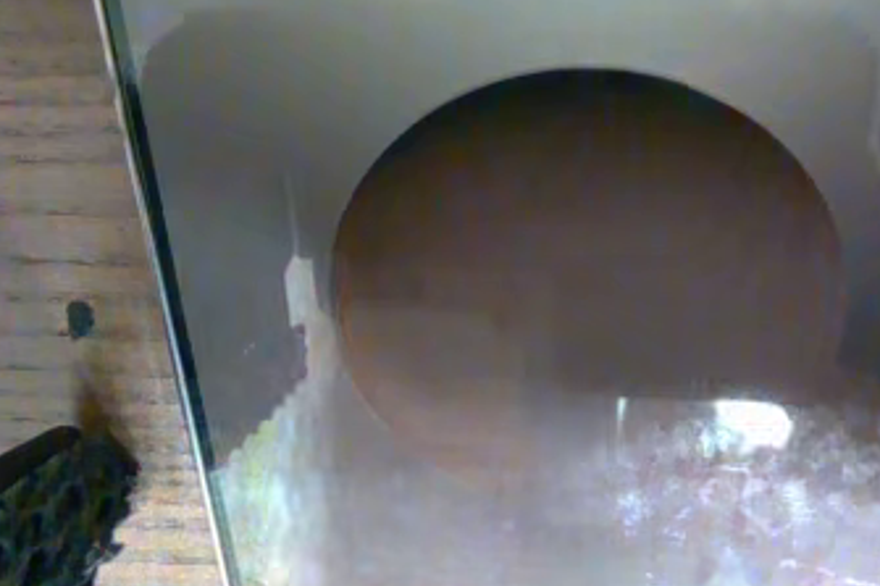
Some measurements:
**Question:** I need the distance between the fingertips and the phone at column 584, row 232. Answer in a sentence.
**Answer:** It measures 0.035 m.

